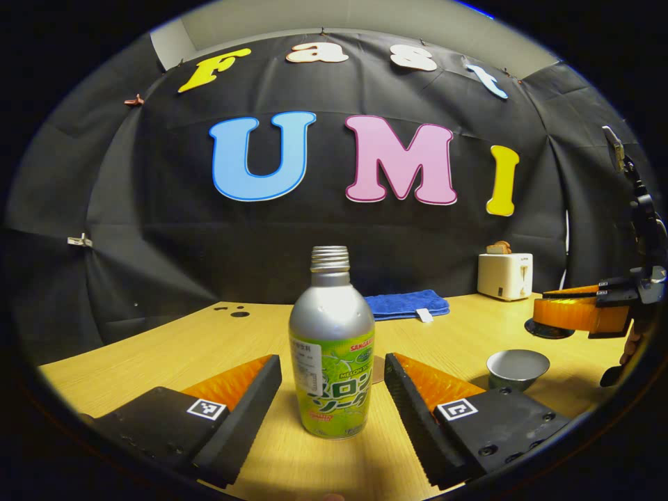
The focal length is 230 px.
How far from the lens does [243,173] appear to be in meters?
0.577

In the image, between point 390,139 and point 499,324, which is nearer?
point 499,324

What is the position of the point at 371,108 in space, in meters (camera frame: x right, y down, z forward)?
(0.121, -0.512, 0.567)

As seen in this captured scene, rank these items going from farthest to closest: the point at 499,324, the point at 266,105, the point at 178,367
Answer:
the point at 266,105, the point at 499,324, the point at 178,367

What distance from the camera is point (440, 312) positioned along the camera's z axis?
53.3 centimetres

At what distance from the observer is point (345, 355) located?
0.417 ft

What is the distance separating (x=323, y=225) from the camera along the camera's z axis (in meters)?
0.623

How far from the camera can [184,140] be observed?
0.545m

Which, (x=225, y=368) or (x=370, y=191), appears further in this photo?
(x=370, y=191)

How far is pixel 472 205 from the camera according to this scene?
2.079ft

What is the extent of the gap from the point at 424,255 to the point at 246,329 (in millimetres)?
563

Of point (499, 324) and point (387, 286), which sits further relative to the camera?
point (387, 286)

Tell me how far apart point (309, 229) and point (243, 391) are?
554 millimetres

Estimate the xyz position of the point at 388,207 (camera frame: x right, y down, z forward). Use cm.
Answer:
(16.0, -14.2, 62.6)

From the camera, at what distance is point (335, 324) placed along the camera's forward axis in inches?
5.11

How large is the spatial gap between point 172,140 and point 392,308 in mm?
971

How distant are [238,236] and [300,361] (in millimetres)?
560

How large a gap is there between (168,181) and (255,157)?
0.329 m

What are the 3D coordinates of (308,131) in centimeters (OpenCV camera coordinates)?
(-7.5, -40.5, 57.3)

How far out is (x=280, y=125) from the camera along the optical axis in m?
0.563

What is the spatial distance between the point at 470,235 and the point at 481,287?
228 mm

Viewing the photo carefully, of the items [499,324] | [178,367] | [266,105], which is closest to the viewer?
[178,367]

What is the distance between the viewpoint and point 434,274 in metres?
0.680
